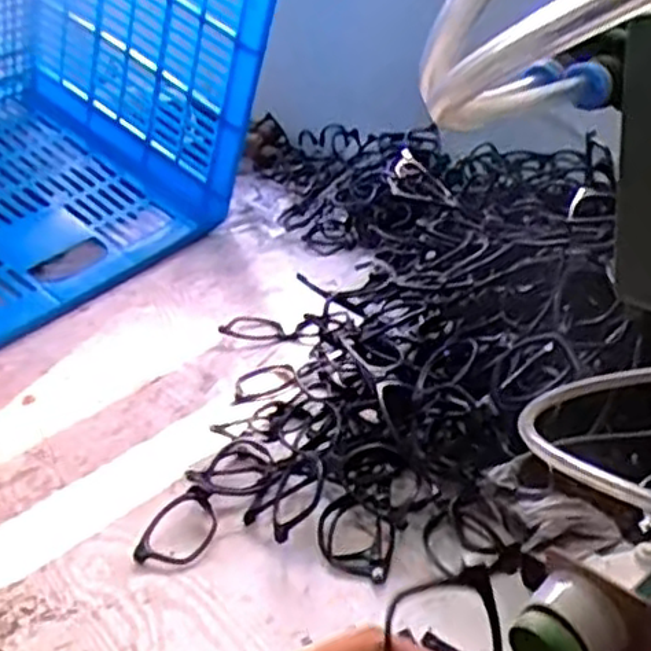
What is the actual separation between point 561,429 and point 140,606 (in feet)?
1.043

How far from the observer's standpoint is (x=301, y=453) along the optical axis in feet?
2.266

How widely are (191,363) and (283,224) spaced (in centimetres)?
28.0

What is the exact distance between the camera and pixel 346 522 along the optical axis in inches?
25.87

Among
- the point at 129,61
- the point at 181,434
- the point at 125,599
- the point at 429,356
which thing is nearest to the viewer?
the point at 125,599

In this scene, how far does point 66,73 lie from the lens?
3.507 feet

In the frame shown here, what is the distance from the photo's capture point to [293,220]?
1.095 m

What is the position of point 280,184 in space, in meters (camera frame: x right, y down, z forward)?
(-0.063, -0.198, 1.202)

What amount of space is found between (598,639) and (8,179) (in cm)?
103.0

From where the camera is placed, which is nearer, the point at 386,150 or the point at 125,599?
the point at 125,599

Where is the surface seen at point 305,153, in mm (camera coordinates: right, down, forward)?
(-31, -265, 1310)

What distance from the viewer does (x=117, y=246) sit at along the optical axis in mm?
1079

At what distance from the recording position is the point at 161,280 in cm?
104.0

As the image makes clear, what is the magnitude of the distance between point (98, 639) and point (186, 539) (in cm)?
10.5

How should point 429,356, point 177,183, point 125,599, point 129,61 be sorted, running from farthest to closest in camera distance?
point 177,183 > point 129,61 > point 429,356 > point 125,599

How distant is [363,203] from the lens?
106.0 cm

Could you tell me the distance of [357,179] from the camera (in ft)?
3.451

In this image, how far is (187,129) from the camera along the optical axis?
109.9 centimetres

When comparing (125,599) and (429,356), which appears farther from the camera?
(429,356)

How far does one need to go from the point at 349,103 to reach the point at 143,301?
1.667ft

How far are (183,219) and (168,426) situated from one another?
1.318 ft

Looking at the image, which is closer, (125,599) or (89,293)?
(125,599)

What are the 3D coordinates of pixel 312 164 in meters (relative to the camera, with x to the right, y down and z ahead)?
(-0.019, -0.232, 1.227)
